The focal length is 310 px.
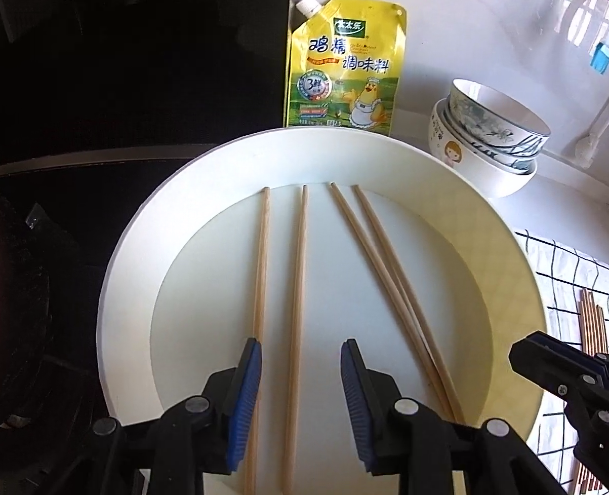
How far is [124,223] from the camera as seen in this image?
0.261m

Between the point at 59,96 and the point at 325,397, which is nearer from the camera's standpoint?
the point at 325,397

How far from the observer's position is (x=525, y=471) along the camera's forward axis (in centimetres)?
4.5

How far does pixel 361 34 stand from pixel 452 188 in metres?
0.195

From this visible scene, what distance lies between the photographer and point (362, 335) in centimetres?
20.6

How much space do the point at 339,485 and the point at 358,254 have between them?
168 mm

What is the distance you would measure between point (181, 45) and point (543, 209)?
19.12 inches

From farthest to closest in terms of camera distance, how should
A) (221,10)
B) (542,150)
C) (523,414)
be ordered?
(542,150) > (221,10) > (523,414)

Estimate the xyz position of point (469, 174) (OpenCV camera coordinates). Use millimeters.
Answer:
(166, -76, 277)

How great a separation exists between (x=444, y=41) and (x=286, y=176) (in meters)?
0.249

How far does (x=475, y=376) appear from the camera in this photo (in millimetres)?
193

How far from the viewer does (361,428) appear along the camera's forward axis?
0.078 m

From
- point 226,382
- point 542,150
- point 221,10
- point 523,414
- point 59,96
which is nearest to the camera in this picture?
point 226,382

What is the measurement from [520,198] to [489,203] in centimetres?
21.1

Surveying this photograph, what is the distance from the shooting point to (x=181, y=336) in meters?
0.194

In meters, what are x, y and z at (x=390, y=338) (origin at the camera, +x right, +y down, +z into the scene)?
(0.060, 0.063, 0.206)

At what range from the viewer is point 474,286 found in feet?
0.775

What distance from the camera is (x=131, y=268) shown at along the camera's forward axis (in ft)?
0.583

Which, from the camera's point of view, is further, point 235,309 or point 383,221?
point 383,221

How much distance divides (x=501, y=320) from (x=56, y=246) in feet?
1.221

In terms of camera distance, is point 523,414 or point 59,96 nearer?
point 523,414

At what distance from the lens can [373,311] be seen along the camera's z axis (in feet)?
0.709

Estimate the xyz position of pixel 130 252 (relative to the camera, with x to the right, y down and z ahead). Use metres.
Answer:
(-0.110, 0.001, 0.175)
